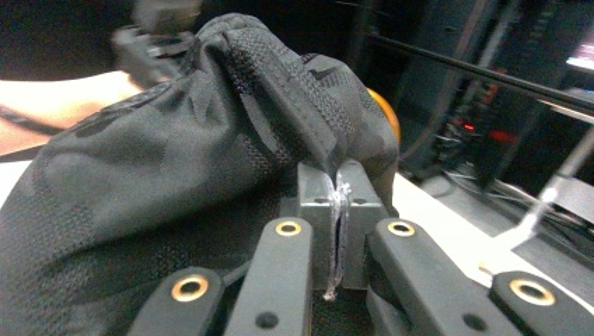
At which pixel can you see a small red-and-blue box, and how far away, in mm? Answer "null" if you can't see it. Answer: null
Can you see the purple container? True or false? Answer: false
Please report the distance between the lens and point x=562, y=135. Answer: approximately 1715 mm
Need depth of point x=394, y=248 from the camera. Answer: approximately 66 mm
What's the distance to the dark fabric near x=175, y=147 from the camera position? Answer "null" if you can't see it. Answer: approximately 104 mm
